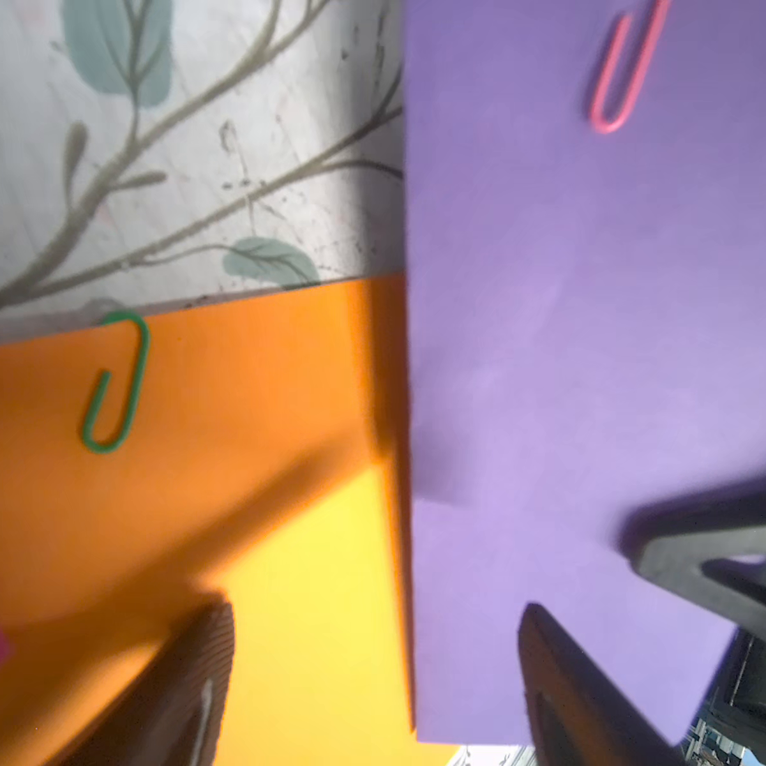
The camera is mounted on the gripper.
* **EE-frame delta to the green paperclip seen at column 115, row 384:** 1.7 inches to the left; 2.2 inches up; 0.1 inches forward
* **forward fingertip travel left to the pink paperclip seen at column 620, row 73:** 0.9 inches
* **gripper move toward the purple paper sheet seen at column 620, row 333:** 2.1 inches to the right; 2.2 inches up; 1.0 inches forward
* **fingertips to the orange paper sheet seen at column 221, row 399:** 2.2 inches
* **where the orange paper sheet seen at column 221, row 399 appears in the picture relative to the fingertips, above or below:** above
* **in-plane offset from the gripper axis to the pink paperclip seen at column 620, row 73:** 1.6 inches to the right; 3.9 inches up
